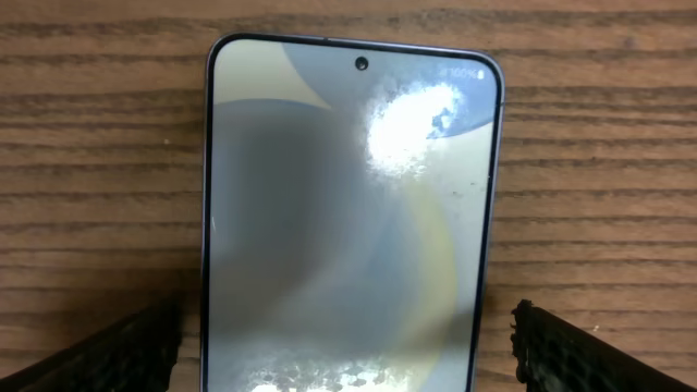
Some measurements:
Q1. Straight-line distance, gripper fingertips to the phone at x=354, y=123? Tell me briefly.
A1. Around 2.1 inches to the phone.

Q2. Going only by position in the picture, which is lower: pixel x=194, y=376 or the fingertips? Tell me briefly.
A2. In the picture, pixel x=194, y=376 appears lower than the fingertips.

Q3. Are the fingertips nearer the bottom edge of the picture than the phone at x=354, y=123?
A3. Yes.

